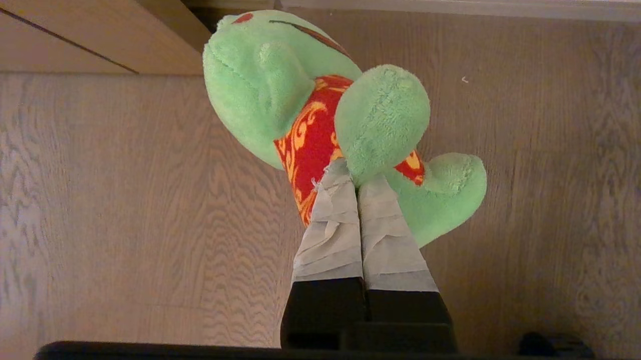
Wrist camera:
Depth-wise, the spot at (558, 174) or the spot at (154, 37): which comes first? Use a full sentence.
Of the spot at (558, 174) and the spot at (154, 37), the shallower in depth is the spot at (154, 37).
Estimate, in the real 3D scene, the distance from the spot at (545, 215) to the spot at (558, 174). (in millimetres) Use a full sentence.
The segment joining the spot at (545, 215) and the spot at (558, 174) has a length of 76 millimetres.
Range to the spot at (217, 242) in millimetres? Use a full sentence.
The range from the camera to the spot at (217, 242) is 614 millimetres.
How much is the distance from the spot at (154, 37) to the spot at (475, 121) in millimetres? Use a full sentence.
The vector from the spot at (154, 37) to the spot at (475, 121) has a length of 517 millimetres.
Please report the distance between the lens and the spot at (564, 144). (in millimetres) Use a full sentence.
From the lens, the spot at (564, 144) is about 571 millimetres away.
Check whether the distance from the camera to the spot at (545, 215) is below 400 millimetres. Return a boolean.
False
